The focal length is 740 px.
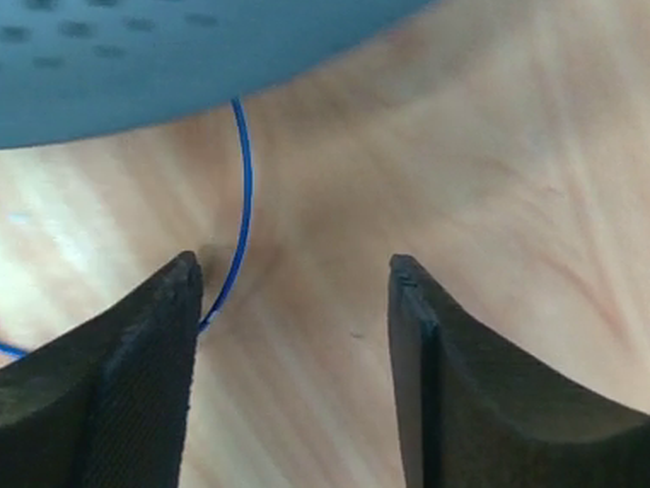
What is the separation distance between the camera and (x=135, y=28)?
75mm

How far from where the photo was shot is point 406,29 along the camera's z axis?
5.65 inches

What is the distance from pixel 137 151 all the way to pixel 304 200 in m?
0.035

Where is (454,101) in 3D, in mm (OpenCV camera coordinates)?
(27, -29, 149)

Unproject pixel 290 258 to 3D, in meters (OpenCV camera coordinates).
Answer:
(-0.007, 0.003, 0.156)

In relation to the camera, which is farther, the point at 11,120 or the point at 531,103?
the point at 531,103

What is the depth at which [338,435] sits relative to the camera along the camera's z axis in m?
0.171

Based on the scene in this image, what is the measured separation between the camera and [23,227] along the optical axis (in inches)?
5.85

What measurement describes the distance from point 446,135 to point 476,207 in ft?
0.057

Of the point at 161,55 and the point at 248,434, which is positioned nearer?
the point at 161,55

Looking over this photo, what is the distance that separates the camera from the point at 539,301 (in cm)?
16.5

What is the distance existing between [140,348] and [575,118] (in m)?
0.102

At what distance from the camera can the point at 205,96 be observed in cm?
7.8

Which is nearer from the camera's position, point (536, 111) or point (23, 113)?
point (23, 113)

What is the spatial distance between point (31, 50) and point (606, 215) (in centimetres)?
12.7

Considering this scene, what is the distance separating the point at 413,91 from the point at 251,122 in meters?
0.033

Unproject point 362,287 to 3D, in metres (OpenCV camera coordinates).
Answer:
(0.008, 0.009, 0.160)

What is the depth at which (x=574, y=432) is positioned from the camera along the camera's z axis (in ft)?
0.209

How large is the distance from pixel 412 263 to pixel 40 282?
0.251ft

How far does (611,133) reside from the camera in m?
0.155

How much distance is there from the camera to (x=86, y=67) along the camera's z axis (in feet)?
0.249
